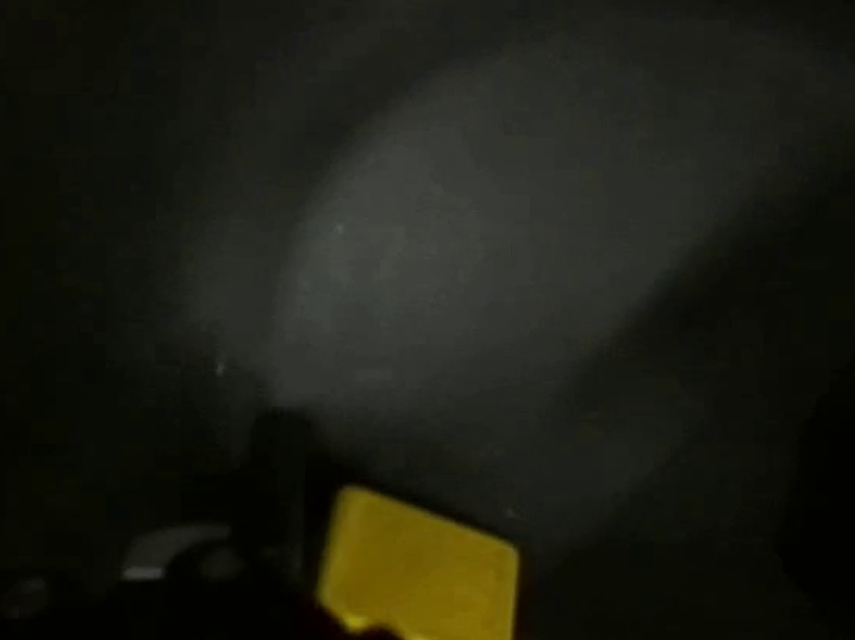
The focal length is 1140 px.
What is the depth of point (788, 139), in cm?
14.4
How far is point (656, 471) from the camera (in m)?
0.16
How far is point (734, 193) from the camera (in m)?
0.15
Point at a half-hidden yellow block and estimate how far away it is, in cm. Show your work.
Position in the image: (421, 573)
Endpoints: (324, 560), (511, 629)
Span in the image = sqrt((511 - 324)^2 + (629 - 560)^2) = 199 px
Actual span ≈ 2.6 cm
Distance = focal length * actual span / span in the image = 1140 * 2.6 / 199 = 14.9 cm
